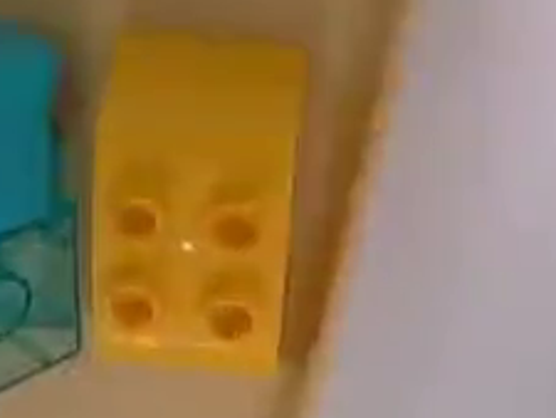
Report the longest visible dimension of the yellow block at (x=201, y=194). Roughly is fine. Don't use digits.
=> Six centimetres
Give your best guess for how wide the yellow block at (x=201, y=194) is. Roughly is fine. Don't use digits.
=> Three centimetres
